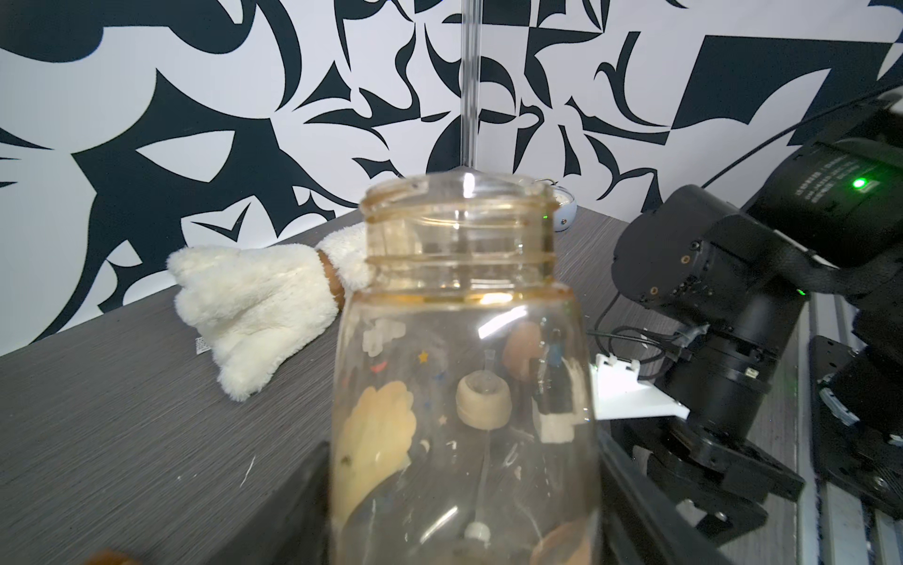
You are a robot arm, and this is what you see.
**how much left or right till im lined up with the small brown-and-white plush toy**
204 millimeters to the left

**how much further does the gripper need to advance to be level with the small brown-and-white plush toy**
210 millimeters

